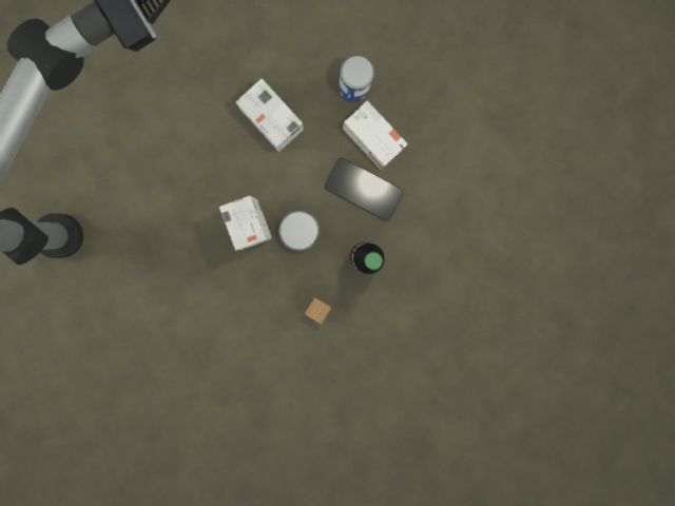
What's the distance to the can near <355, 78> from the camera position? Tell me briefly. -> 43 in from the camera.
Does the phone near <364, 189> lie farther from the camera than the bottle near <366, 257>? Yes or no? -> Yes.
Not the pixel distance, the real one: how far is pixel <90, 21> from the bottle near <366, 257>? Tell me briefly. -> roughly 22 in
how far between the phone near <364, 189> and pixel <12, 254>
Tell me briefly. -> Roughly 27 in in a straight line.
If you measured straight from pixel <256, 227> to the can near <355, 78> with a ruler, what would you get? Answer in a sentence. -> I get 14 in.
